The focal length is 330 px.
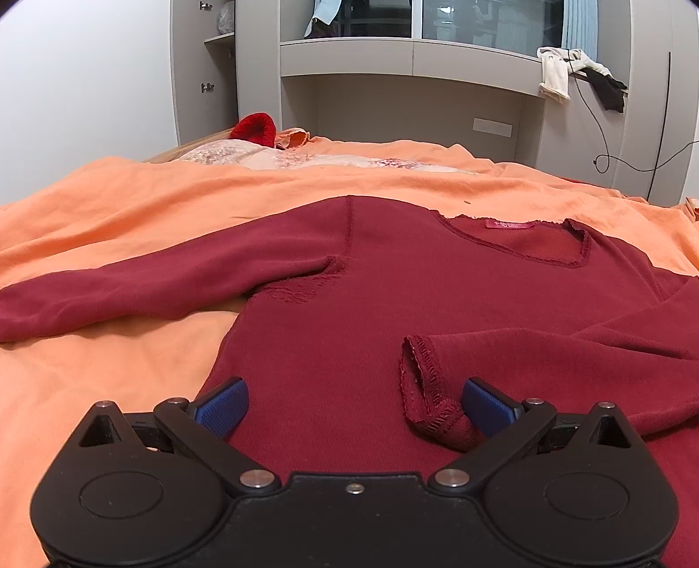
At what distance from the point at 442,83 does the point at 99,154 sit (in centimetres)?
197.6

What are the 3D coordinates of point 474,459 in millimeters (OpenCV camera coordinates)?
(29, 40, 65)

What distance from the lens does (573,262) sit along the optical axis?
28.5 centimetres

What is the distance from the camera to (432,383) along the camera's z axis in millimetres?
157

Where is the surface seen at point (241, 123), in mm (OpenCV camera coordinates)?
(-381, -573, 1037)

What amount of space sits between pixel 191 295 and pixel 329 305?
0.099 meters

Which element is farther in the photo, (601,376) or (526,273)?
(526,273)

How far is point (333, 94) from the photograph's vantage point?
1.985 metres

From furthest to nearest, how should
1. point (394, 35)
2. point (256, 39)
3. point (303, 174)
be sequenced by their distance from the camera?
point (394, 35), point (256, 39), point (303, 174)

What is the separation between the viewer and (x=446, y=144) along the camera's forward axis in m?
1.986

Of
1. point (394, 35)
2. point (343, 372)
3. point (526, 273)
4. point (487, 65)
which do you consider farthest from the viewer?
point (394, 35)

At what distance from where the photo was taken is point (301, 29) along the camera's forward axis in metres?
1.520

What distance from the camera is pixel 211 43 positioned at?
152.6 cm

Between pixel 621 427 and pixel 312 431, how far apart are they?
0.127 m

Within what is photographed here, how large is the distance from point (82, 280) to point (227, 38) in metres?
2.024

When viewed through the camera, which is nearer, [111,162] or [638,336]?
[638,336]

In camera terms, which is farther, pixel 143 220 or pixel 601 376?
pixel 143 220

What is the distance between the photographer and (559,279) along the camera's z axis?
0.849ft

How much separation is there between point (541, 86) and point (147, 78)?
1947 millimetres

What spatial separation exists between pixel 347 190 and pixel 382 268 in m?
0.172

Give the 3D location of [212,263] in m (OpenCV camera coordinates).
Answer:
(-0.108, -0.017, 0.246)

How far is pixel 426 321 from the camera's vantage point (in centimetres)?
22.0

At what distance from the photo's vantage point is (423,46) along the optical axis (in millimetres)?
1271
